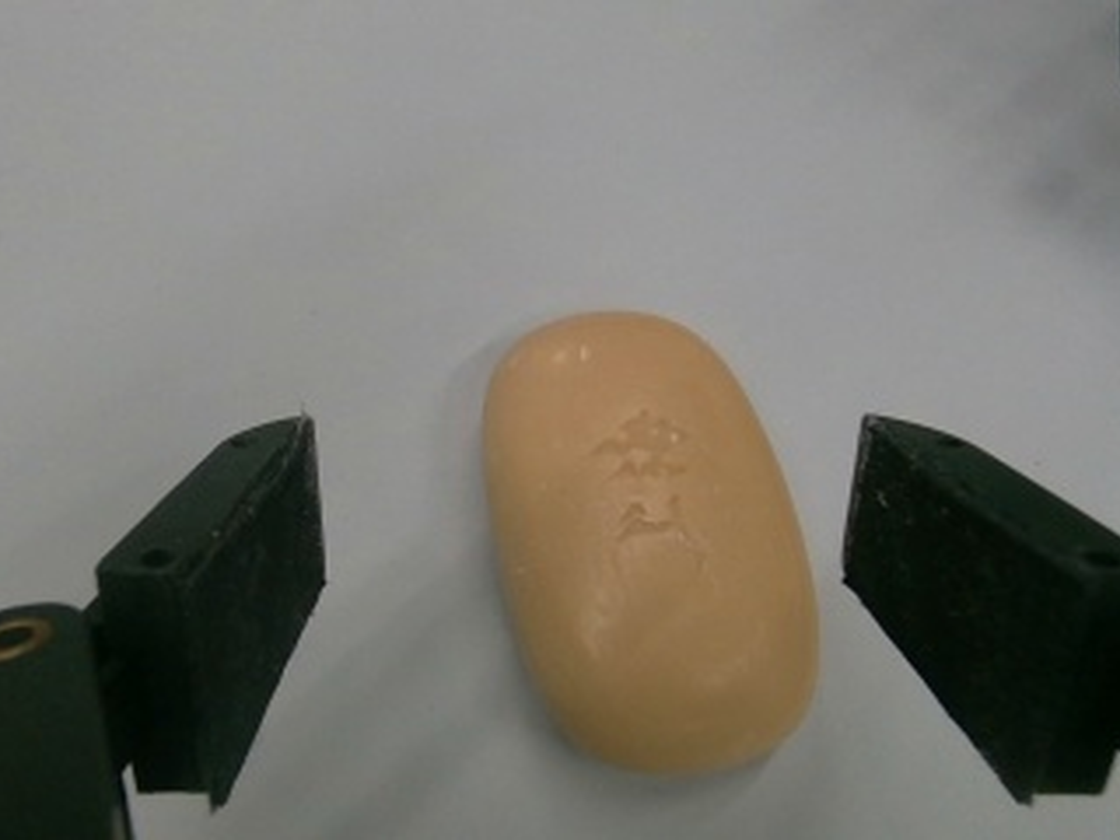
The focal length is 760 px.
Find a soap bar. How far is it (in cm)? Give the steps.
Pixel: (645, 540)
Opposite edges: (597, 314), (698, 771)
Apparent span = √((698 − 597)² + (771 − 314)²) = 468 px
Actual span ≈ 8.7 cm
Distance = focal length × actual span / apparent span = 760 × 8.7 / 468 = 14.1 cm
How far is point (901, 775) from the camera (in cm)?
13.9
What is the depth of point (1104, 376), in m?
0.184
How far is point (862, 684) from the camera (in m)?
0.146
